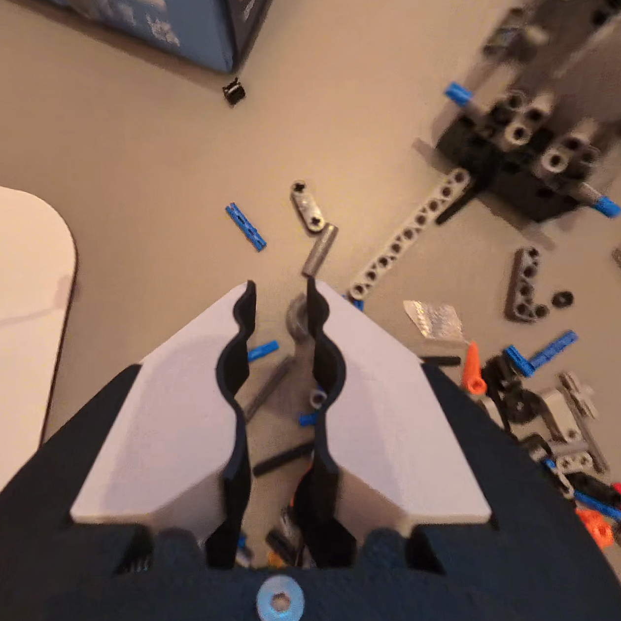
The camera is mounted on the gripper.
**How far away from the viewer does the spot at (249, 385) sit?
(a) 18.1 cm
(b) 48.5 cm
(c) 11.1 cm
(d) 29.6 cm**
a

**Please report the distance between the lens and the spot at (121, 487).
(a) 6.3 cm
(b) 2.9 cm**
a

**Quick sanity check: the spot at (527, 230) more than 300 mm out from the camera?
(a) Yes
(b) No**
b

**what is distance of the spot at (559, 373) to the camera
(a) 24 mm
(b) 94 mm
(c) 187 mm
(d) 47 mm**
c

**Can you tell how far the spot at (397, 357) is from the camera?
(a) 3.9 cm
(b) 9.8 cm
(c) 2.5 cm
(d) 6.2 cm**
b

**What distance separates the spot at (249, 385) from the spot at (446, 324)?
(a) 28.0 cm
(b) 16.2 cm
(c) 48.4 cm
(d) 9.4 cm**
d

